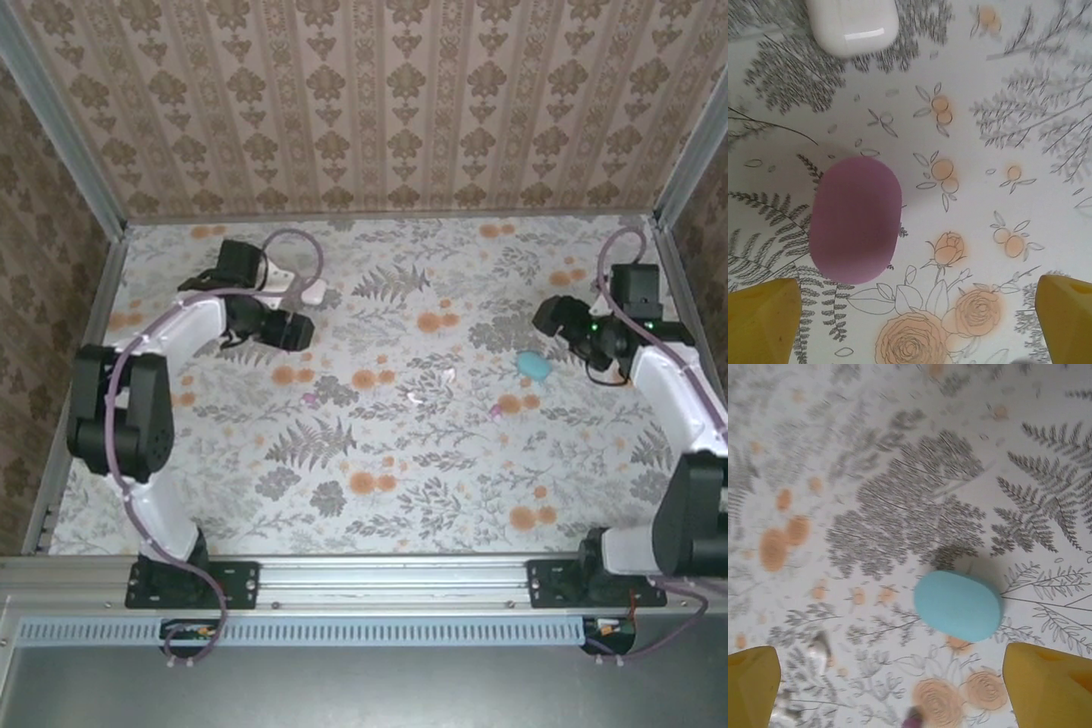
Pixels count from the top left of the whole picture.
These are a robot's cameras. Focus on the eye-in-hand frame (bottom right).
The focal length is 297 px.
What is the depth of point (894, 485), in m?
0.245
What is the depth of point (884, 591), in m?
0.248
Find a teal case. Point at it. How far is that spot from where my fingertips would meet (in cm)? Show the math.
Where the fingertips would meet: pixel (891, 658), depth ≈ 9.3 cm
Teal case: pixel (958, 605), depth ≈ 19.0 cm
Forward = object depth - fingertip depth = 19.0 - 9.3 = 9.7 cm
Right of the fingertips ≈ 4.4 cm
Down from the fingertips ≈ 0.3 cm
Total distance = √(forward² + right² + down²) = √(9.7² + 4.4² + 0.3²) = 10.7 cm
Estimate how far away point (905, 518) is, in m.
0.239
